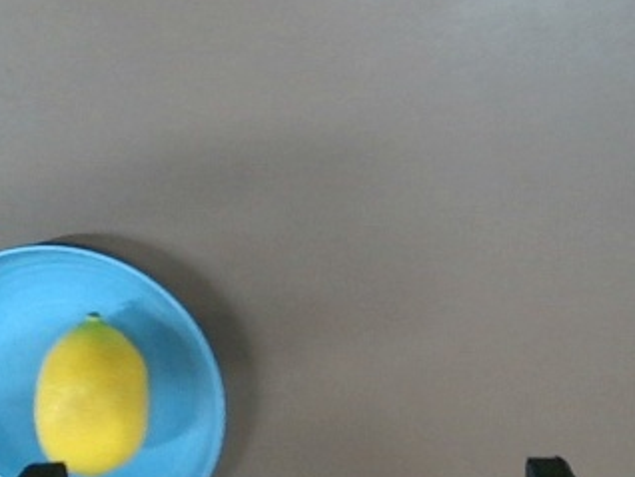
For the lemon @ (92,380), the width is 0.059m.
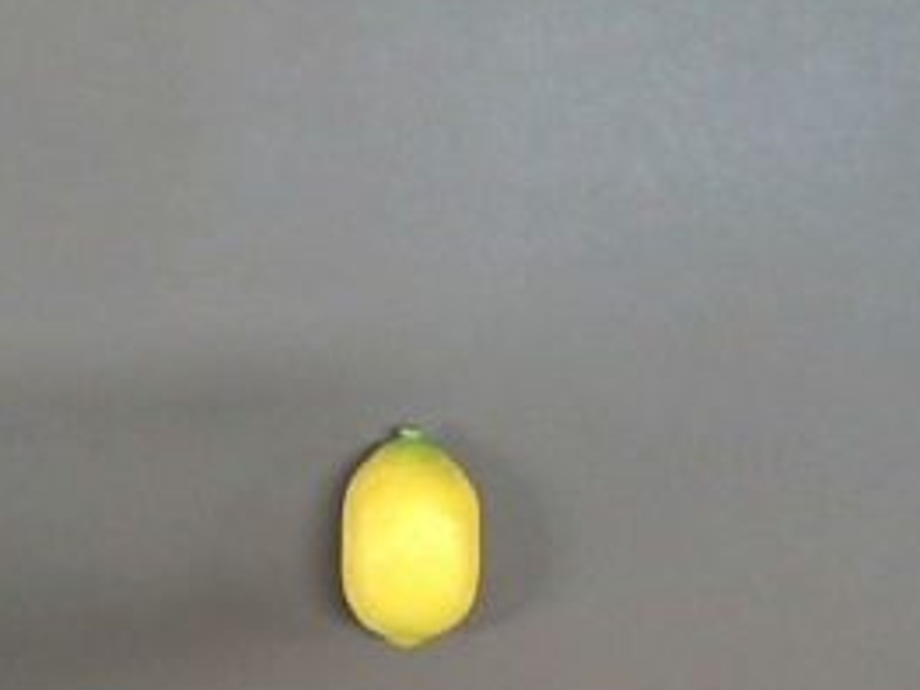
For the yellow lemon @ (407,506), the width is 0.055m.
